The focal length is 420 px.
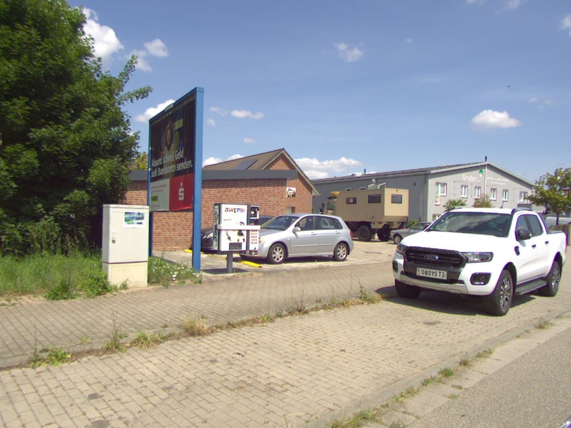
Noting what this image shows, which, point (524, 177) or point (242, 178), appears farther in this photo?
point (524, 177)

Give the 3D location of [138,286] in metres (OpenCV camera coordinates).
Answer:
(-2.63, 1.25, 7.15)

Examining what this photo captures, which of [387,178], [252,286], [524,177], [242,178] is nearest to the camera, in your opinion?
[252,286]

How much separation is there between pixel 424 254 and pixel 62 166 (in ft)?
30.5

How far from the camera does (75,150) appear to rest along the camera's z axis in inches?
427

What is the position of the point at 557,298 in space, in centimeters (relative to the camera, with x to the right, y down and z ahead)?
(553, 168, 920)

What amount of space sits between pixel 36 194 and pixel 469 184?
1720 inches

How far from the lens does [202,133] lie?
31.4ft

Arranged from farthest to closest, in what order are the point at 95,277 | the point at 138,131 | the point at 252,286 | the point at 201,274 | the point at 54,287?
the point at 138,131
the point at 201,274
the point at 252,286
the point at 95,277
the point at 54,287

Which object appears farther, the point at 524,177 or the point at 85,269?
the point at 524,177

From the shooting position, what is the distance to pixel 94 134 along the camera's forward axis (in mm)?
11231

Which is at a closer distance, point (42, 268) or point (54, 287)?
point (54, 287)

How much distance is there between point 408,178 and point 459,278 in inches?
1539

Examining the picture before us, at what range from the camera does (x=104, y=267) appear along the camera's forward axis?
695 centimetres

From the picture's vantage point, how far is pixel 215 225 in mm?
9175

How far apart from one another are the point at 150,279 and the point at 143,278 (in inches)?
15.9

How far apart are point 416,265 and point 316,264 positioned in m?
4.83

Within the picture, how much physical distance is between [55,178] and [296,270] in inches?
299

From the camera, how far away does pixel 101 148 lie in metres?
12.7

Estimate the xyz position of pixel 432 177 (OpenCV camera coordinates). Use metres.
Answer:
(14.23, -3.41, 42.88)

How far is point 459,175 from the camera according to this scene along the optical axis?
149ft

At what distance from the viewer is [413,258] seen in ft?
25.1

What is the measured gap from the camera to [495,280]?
23.1 ft
